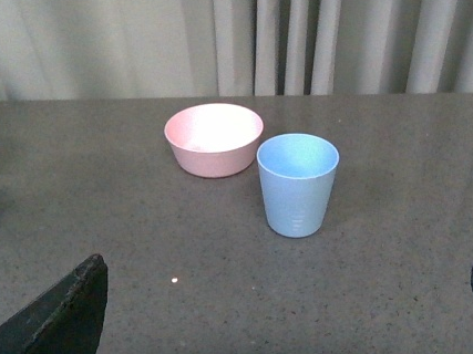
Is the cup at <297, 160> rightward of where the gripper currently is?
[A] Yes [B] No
A
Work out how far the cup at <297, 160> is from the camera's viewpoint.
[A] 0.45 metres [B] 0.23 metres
A
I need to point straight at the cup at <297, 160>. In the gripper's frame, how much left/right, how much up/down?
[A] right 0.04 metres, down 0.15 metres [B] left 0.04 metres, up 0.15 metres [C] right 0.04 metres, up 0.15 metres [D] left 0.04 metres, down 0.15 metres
A
